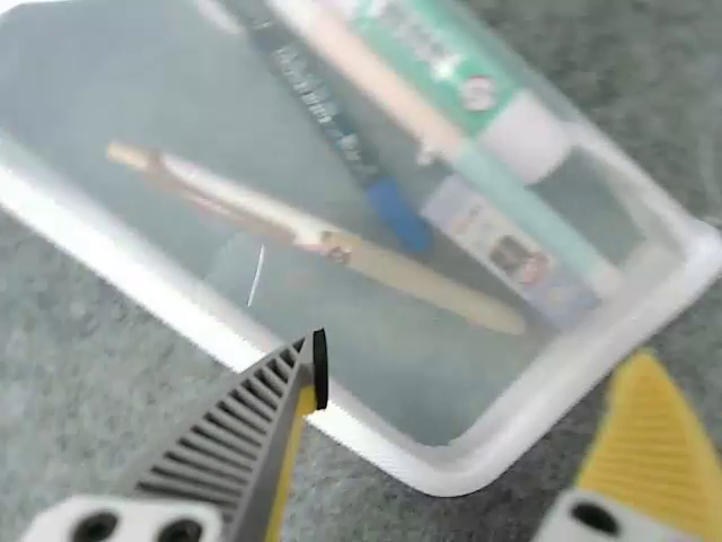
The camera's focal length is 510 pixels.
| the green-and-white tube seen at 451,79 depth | 15.0 cm |
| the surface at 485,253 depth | 16.8 cm |
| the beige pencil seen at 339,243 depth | 16.8 cm |
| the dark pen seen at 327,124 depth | 16.1 cm |
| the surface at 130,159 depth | 16.2 cm |
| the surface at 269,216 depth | 16.6 cm |
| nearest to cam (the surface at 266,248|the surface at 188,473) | The surface at 188,473 |
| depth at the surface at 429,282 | 17.0 cm |
